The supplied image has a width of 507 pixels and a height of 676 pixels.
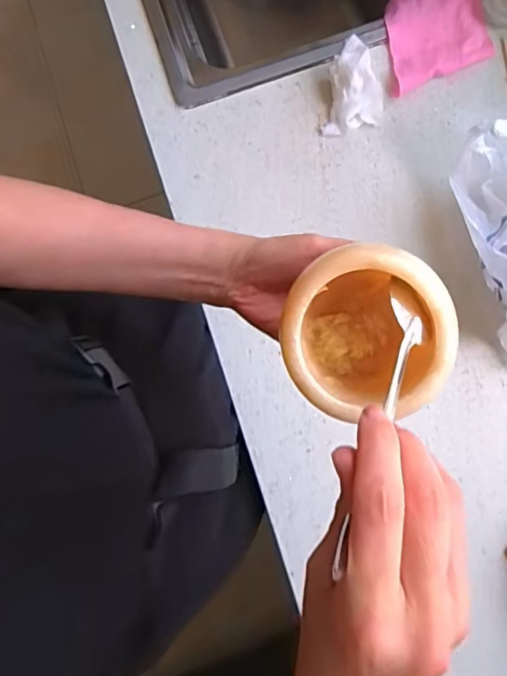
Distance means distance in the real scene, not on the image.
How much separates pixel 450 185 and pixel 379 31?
0.245 meters

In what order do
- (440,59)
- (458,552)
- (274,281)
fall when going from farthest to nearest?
(440,59), (274,281), (458,552)

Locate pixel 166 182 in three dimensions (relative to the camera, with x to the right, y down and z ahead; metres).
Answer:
(-0.111, -0.205, 0.678)

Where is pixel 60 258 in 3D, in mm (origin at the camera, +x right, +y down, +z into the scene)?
(-137, -64, 410)

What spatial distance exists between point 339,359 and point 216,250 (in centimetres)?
12.8

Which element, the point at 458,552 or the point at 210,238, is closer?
the point at 458,552

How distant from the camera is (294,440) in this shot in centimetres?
66.3

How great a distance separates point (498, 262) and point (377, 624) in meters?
0.427

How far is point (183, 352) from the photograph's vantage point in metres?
0.554

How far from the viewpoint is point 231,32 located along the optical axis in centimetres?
99.9

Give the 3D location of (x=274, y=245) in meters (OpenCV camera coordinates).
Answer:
(0.016, -0.071, 0.389)

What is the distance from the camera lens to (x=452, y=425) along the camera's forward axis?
63.7 centimetres

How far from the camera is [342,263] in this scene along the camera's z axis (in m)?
0.297

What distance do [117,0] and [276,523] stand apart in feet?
2.331

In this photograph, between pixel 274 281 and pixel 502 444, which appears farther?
pixel 502 444

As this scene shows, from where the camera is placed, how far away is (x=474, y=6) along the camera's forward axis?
1.962 feet

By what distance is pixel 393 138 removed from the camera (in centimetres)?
63.3

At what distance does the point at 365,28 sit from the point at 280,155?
0.220 m

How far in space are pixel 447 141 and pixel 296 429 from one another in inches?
15.95

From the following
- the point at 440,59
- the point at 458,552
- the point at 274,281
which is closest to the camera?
the point at 458,552

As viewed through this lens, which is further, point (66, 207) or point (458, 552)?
point (66, 207)

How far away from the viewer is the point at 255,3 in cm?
93.0

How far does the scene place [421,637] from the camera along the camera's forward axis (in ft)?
0.700
